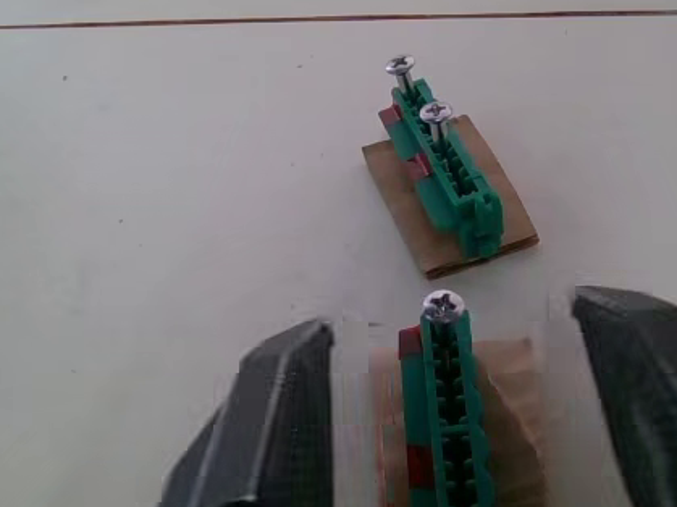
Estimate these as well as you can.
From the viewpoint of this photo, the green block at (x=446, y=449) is 9 centimetres away.
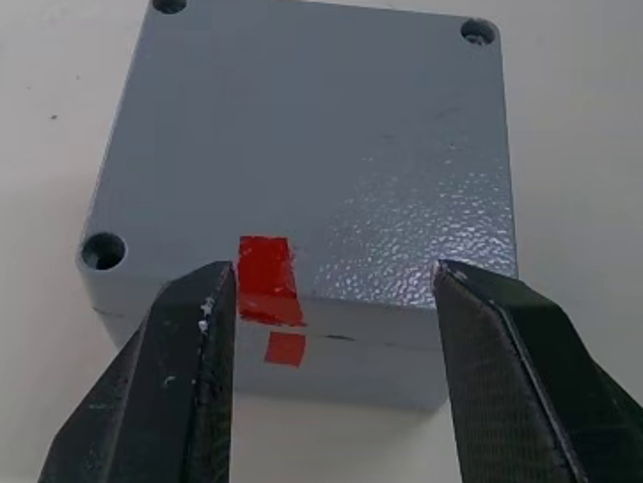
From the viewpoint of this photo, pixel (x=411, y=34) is 15 centimetres away.
